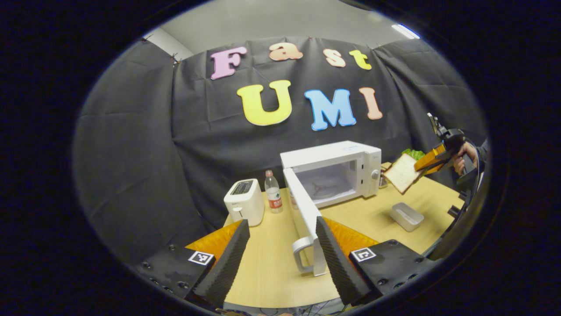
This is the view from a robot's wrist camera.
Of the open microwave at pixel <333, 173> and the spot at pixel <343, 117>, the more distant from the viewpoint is the spot at pixel <343, 117>.
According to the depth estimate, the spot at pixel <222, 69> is 0.733 m from the camera.
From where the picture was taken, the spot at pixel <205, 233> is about 0.821 m away.
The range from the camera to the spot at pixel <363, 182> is 0.584 m.
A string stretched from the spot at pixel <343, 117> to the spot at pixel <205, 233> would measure 1.420 m.
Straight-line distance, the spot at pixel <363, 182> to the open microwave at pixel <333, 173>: 0.192 m.
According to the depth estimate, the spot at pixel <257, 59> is 0.751 m from the camera.
